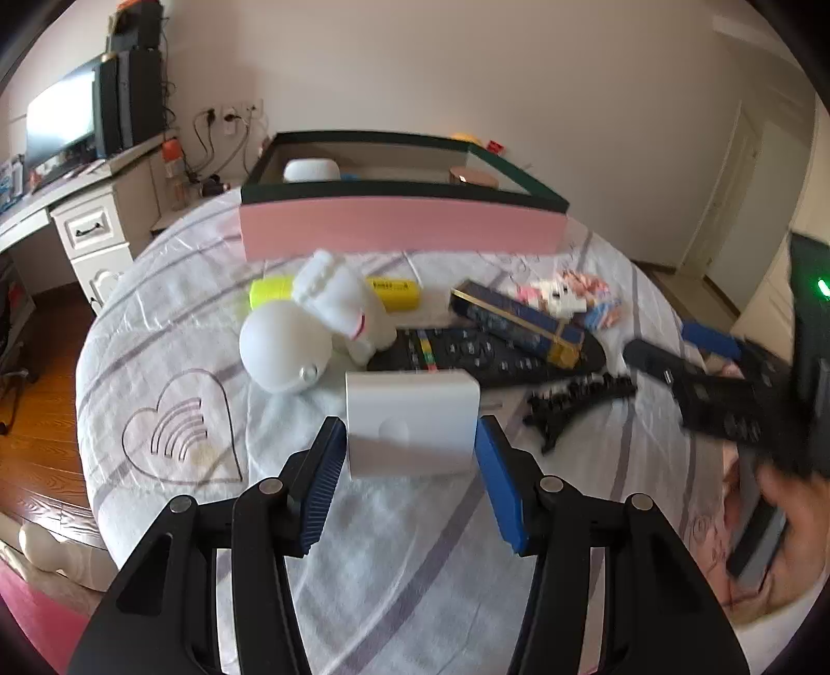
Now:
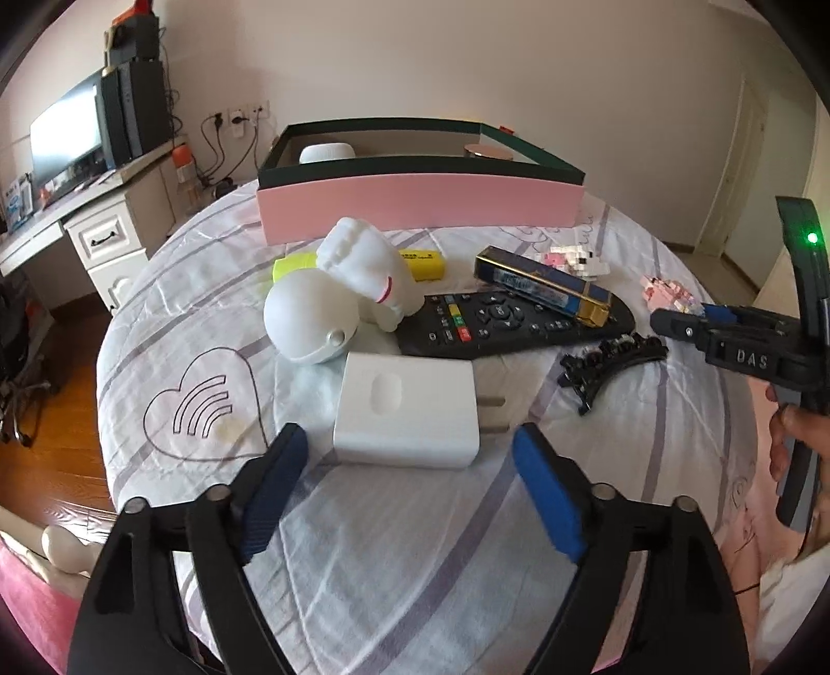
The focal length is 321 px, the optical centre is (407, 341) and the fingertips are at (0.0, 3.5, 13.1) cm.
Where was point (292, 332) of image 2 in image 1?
[267, 362]
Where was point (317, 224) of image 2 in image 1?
[296, 243]
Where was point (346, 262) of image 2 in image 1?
[321, 298]
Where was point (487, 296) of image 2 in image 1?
[459, 332]
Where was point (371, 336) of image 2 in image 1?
[344, 368]
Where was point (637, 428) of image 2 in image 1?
[600, 466]
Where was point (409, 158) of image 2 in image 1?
[393, 183]
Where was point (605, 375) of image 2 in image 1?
[571, 415]
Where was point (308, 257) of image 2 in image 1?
[284, 284]
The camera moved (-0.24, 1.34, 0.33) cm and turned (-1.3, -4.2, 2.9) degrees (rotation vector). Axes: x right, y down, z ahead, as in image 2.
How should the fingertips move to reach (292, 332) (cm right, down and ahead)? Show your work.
In image 1: (267, 362)
Lens distortion: too large to triangulate
Estimated depth: about 12.3 cm
Right of the camera: about -4.6 cm
Down from the camera: about -0.4 cm
Offset = (right, down, depth) - fingertips = (-4.6, -0.4, 12.3) - (0.0, 3.5, 13.1) = (-4.6, -3.9, -0.8) cm
Would the fingertips close on that exact spot? no
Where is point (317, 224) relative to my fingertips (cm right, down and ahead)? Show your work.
In image 1: (296, 243)
Lens distortion: too large to triangulate
Estimated depth: about 21.7 cm
Right of the camera: about -6.6 cm
Down from the camera: about -8.5 cm
Offset = (right, down, depth) - fingertips = (-6.6, -8.5, 21.7) - (0.0, 3.5, 13.1) = (-6.6, -12.0, 8.6) cm
Would the fingertips close on that exact spot? no
